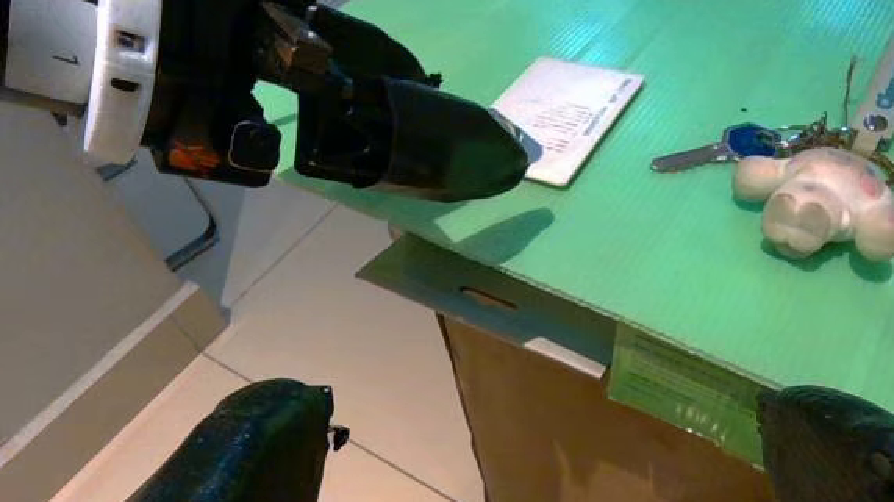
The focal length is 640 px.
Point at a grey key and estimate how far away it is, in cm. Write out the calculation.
Location: (747, 138)
Edges: (664, 155), (780, 136)
Size in the image = √((780 − 664)² + (155 − 136)²) = 118 px
Actual size ≈ 4.1 cm
Distance = focal length × actual size / size in the image = 640 × 4.1 / 118 = 22.2 cm
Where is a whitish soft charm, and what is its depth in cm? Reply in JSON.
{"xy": [829, 193], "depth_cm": 18.3}
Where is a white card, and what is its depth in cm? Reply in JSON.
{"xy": [565, 102], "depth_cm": 25.0}
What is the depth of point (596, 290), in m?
0.191
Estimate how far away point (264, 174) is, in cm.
15.6
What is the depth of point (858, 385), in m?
0.164
